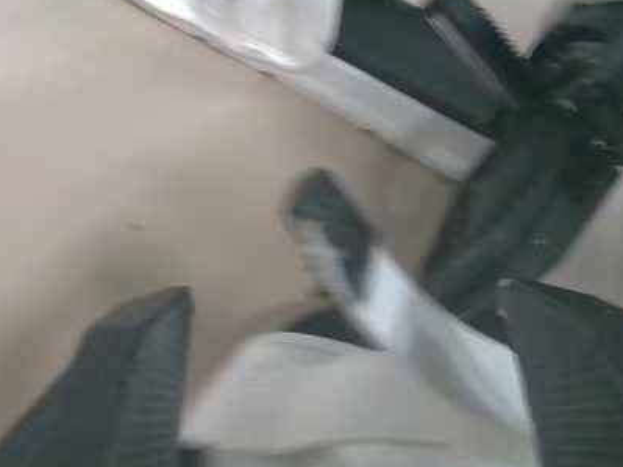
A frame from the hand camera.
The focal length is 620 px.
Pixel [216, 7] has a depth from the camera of 27.0 centimeters.
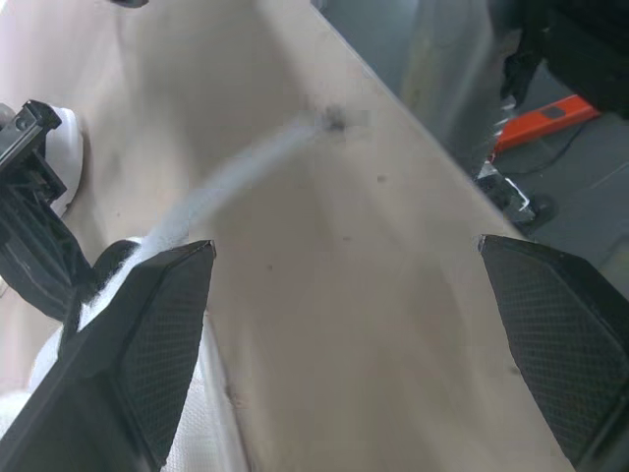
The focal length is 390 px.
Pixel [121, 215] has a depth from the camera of 25.6 centimeters.
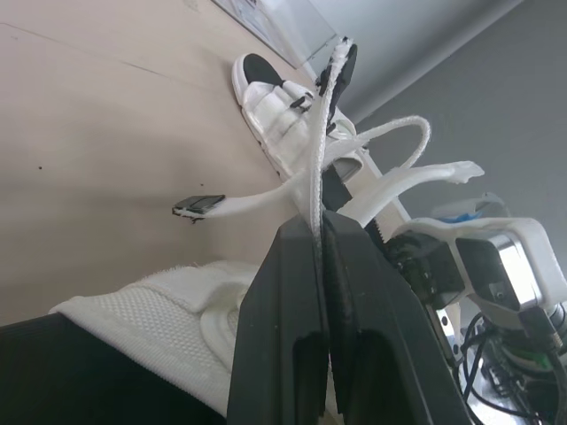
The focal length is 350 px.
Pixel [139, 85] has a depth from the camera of 24.8 centimeters.
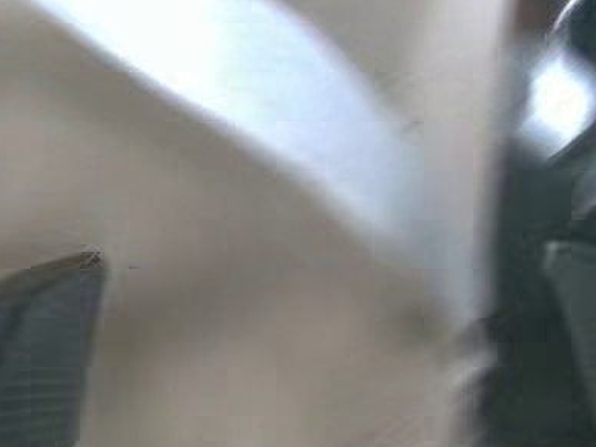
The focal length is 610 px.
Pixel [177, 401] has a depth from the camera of 10.7 centimeters.
